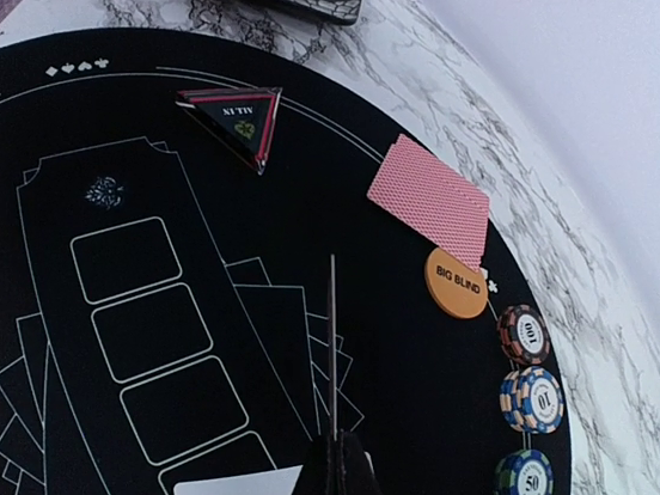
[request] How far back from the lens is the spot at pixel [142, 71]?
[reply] 8.7 in
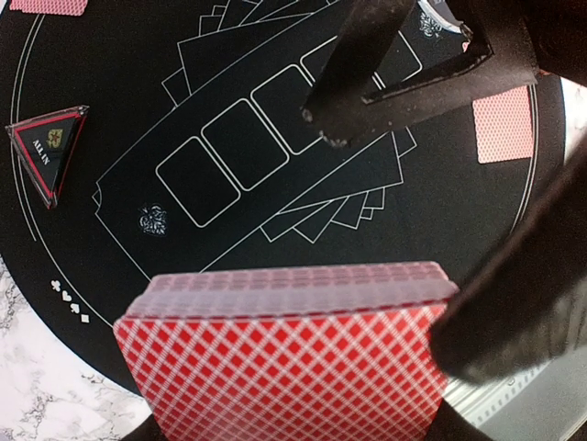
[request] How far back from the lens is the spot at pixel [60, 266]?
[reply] 6.8 in
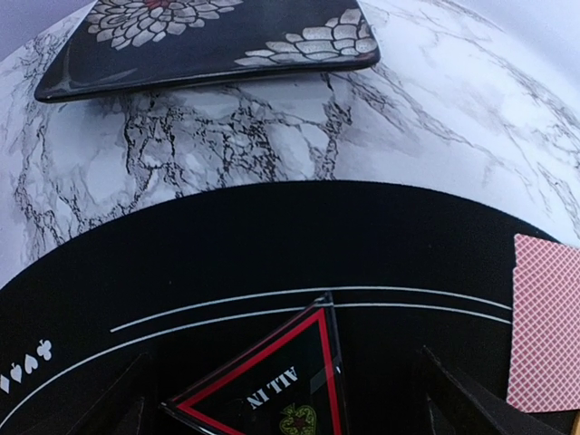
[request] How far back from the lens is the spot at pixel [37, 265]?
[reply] 4.4 in
